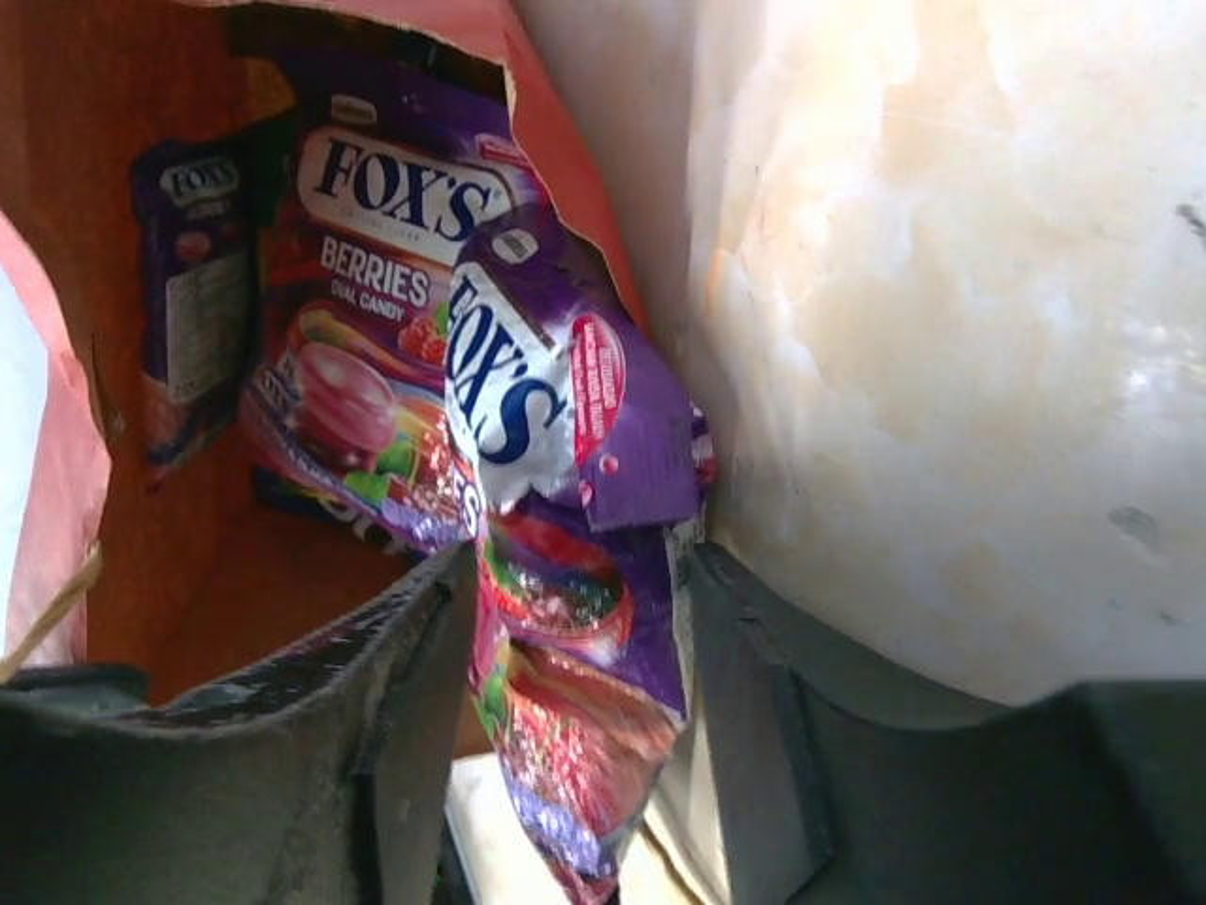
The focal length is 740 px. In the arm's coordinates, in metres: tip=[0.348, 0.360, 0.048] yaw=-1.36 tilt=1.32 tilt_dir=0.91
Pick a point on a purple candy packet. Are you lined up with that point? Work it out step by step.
Purple candy packet: pixel (579, 434)
Where the gripper would land if lowered vertically: (584, 559)
Offset right in the picture ≈ 0.007 m
Offset up in the picture ≈ 0.025 m
Picture right, in the arm's axes = (cos(yaw), sin(yaw)) = (cos(-1.36), sin(-1.36)) = (0.209, -0.978)
Picture up, in the arm's axes = (-sin(yaw), cos(yaw)) = (0.978, 0.209)
Move = offset right × picture right + offset up × picture up = 0.007 × (0.209, -0.978) + 0.025 × (0.978, 0.209) = (0.026, -0.002) m
Goal = tip + move = (0.348, 0.360) + (0.026, -0.002) = (0.374, 0.358) m
Distance to move = √(0.026² + (-0.002)²) = 0.026 m
Lined up (within 0.02 m)? 0.026 ≥ 0.02, so no
